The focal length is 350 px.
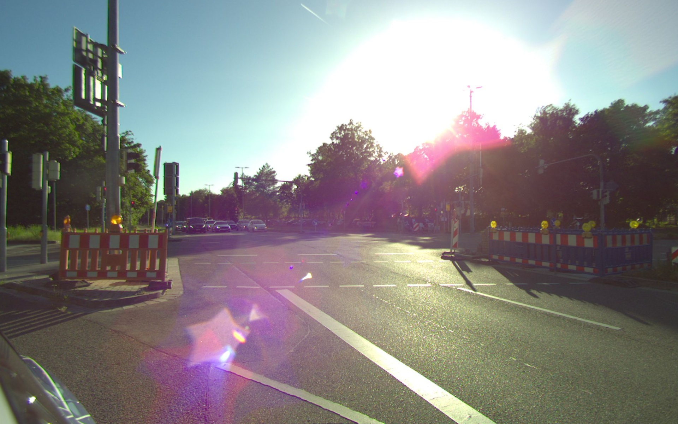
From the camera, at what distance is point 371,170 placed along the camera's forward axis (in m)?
61.8

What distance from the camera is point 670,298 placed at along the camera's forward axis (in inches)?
283

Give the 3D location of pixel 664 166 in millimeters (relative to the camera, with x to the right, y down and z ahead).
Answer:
(43136, -5551, 45971)

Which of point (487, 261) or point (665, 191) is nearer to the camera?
point (487, 261)

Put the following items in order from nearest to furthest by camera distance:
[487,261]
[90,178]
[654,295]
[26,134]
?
1. [654,295]
2. [487,261]
3. [26,134]
4. [90,178]

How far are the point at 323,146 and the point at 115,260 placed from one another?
48992 mm

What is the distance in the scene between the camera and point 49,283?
732 centimetres

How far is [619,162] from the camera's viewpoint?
43.8 metres

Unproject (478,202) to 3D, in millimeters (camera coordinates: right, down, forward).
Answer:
(19944, -1113, 48468)

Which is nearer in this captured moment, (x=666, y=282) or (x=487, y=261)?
(x=666, y=282)

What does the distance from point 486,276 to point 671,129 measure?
54.5 metres

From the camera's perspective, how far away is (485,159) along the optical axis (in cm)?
4694

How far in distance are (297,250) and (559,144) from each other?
4530 cm

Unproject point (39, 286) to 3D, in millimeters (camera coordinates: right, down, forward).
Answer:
(-5981, 1482, 7162)

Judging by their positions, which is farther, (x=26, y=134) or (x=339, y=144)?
(x=339, y=144)

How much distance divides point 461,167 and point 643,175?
2345 cm

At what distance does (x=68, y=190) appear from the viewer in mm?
41002

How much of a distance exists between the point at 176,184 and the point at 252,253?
2721 cm

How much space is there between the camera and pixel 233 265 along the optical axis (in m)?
10.9

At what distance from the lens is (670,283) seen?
686cm

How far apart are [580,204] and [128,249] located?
58.9m

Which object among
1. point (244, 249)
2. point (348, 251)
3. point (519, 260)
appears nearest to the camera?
point (519, 260)

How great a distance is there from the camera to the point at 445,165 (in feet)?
174
